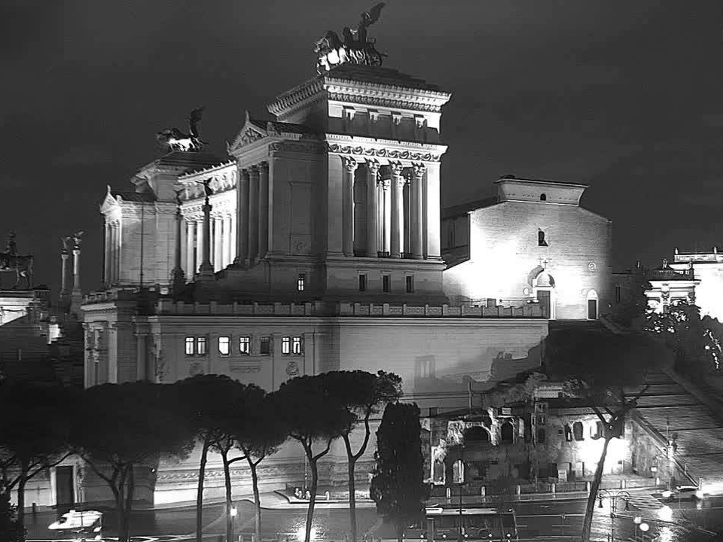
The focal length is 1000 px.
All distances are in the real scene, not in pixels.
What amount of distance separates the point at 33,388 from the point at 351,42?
131 ft

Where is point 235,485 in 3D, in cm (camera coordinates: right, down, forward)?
(-786, 1340, 6223)

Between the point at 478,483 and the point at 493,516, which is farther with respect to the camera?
the point at 478,483

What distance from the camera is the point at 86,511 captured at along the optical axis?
174 ft

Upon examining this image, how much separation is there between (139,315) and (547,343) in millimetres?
31105

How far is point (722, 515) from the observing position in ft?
174

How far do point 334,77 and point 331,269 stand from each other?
559 inches

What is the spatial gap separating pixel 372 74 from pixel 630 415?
31.7m

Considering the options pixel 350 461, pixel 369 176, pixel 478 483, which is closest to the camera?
pixel 350 461

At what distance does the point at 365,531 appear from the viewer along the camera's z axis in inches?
2003

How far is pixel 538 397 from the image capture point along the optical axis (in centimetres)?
6800

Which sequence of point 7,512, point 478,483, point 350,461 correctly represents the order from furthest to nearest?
point 478,483, point 350,461, point 7,512

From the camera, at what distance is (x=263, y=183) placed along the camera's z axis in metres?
75.3

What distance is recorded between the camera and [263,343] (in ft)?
216

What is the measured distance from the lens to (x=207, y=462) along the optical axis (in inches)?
2431

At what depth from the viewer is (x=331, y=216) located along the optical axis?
243 ft

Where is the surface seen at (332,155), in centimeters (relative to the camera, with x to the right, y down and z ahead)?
(-216, -860, 7417)

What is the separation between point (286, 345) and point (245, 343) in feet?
10.0

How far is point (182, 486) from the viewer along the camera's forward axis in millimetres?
60681

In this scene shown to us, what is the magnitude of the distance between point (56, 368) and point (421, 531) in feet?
136

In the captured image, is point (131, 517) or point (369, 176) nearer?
point (131, 517)

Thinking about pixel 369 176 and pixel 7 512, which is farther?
pixel 369 176

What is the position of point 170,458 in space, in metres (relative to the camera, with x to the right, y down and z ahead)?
(-9.14, 8.96, 47.87)
